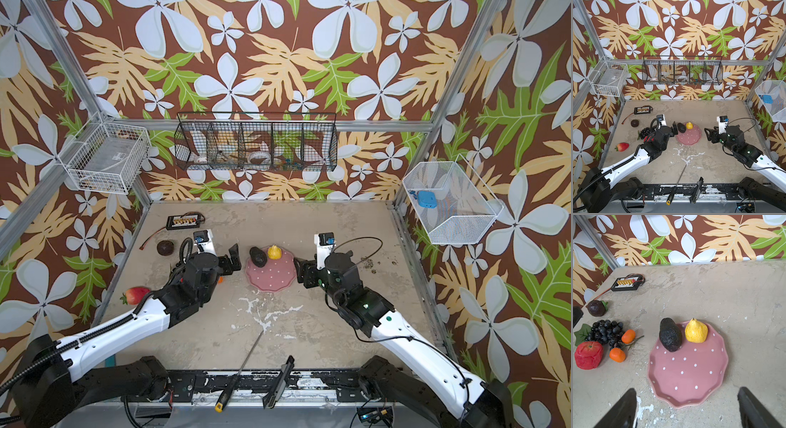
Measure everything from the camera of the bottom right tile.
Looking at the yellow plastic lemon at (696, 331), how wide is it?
about 56 mm
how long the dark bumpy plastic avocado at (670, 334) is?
about 80 mm
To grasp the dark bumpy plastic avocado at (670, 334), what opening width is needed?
about 54 mm
